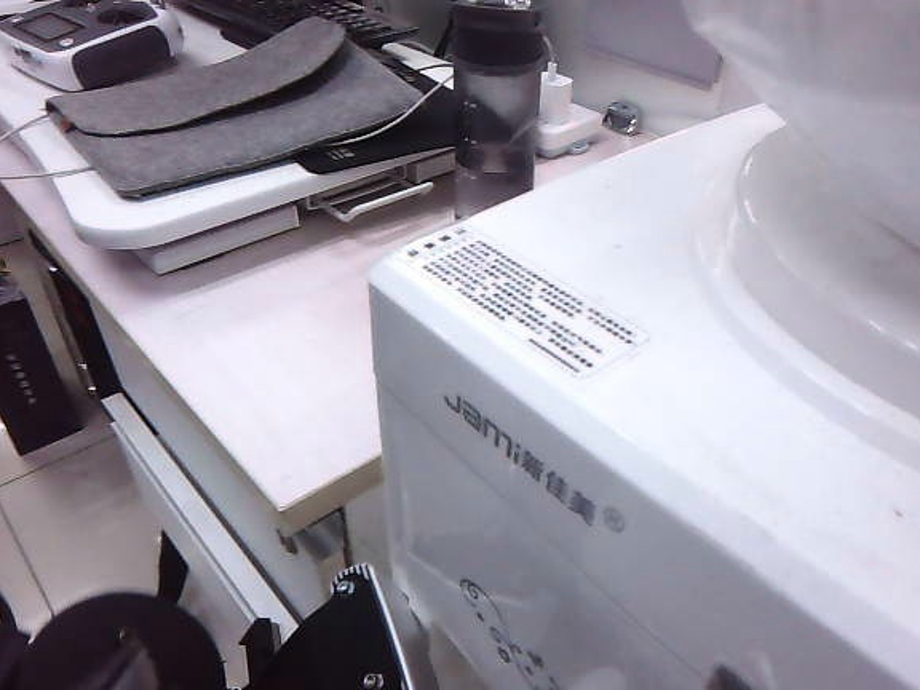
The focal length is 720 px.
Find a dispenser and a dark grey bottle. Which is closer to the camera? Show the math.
Dispenser: at (644, 416), depth ≈ 17.2 cm
Dark grey bottle: at (495, 104), depth ≈ 56.7 cm
Comparison: 17.2 < 56.7
Answer: dispenser
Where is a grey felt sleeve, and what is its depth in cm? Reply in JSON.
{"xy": [229, 96], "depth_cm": 67.7}
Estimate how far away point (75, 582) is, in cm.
126.4
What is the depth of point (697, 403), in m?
0.174
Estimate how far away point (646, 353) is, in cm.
18.8
